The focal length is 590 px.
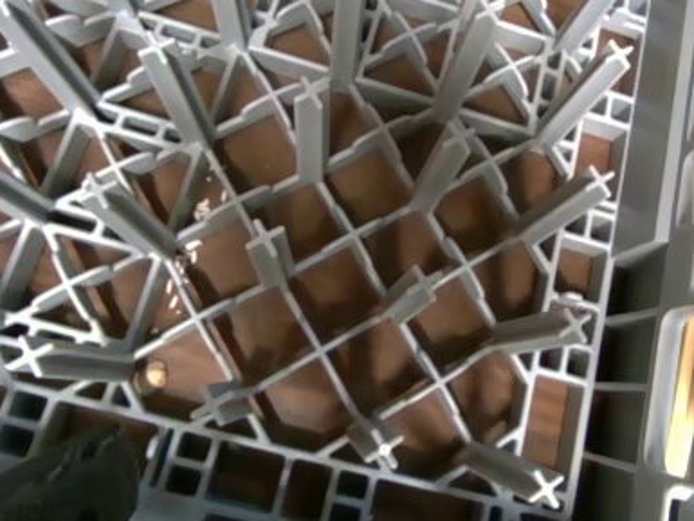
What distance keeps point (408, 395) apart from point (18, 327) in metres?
0.17

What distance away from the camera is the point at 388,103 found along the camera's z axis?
11.52 inches

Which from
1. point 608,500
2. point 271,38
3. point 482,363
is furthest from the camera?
point 271,38

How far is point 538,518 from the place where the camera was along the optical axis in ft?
0.82

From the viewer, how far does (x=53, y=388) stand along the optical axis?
9.93 inches

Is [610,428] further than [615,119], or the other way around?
[615,119]

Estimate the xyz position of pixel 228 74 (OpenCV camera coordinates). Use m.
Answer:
(-0.056, -0.089, 0.287)

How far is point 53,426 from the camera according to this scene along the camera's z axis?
251mm

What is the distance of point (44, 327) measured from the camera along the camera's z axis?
0.841 feet

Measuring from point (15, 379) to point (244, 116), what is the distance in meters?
0.15

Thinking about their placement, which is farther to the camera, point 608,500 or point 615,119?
point 615,119

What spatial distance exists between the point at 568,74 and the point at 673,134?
0.07 m

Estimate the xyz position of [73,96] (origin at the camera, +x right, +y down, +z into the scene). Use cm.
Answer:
(-11.5, -7.0, 25.9)

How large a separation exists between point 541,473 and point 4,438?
210 millimetres

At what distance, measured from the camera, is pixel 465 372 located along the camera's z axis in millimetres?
268

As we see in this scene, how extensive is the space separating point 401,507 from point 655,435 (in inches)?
4.35

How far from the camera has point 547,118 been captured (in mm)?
275

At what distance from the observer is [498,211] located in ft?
0.94

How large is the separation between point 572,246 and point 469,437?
0.10m

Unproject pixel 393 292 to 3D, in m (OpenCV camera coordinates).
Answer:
(0.021, 0.014, 0.259)

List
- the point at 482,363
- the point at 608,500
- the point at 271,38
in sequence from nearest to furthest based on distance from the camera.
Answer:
the point at 608,500 → the point at 482,363 → the point at 271,38

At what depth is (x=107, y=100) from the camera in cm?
28.0

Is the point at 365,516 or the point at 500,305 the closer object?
the point at 365,516
